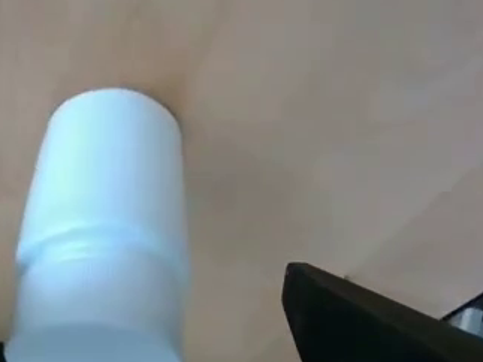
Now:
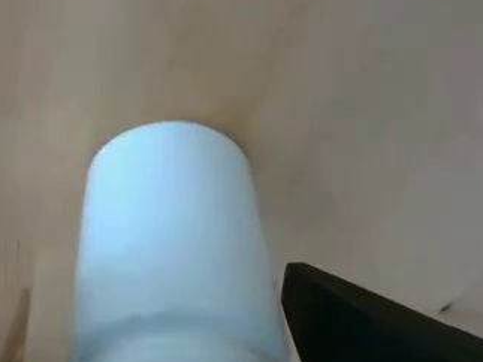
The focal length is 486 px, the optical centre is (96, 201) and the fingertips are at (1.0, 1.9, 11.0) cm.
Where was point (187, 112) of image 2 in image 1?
[134, 83]
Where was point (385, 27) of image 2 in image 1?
[294, 26]
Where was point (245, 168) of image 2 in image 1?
[177, 135]
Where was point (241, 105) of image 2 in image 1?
[178, 77]
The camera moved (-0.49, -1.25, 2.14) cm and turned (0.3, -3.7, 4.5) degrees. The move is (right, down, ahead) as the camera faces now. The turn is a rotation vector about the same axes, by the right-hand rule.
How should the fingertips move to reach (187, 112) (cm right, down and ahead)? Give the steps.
Same point in image 1: (134, 83)
Lens distortion: small
With the camera's turn undone = (134, 83) rotated by (-0.3, 3.7, -4.5) degrees = (156, 81)
Disparity in x = 156 - 187 = -31 px
Pixels from centre = 156 - 96 = 60 px
Depth = (focal length * move right - pixels from centre * move ahead) / disparity = (486 * (-0.49) - 60 * 2.14) / (-31) = (-238.14 - 128.4) / (-31) = -366.54 / (-31) = 11.8 cm
Right of the camera = (x - centre x) * depth / focal length = (187 - 96) * 11.8 / 486 = 2.2 cm
Down from the camera = (y - centre y) * depth / focal length = (112 - 201) * 11.8 / 486 = -2.2 cm
Offset = (right, down, depth) - fingertips = (2.2, -2.2, 11.8) - (1.0, 1.9, 11.0) = (1.2, -4.1, 0.8) cm
Between the fingers? no
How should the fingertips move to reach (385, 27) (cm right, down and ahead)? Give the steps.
Same point in image 1: (294, 26)
Lens distortion: small
With the camera's turn undone = (294, 26) rotated by (-0.3, 3.7, -4.5) degrees = (316, 7)
Disparity in x = 316 - 385 = -69 px
Pixels from centre = 316 - 96 = 220 px
Depth = (focal length * move right - pixels from centre * move ahead) / disparity = (486 * (-0.49) - 220 * 2.14) / (-69) = (-238.14 - 470.8) / (-69) = -708.94 / (-69) = 10.3 cm
Right of the camera = (x - centre x) * depth / focal length = (385 - 96) * 10.3 / 486 = 6.1 cm
Down from the camera = (y - centre y) * depth / focal length = (27 - 201) * 10.3 / 486 = -3.7 cm
Offset = (right, down, depth) - fingertips = (6.1, -3.7, 10.3) - (1.0, 1.9, 11.0) = (5.1, -5.6, -0.7) cm
Between the fingers? no
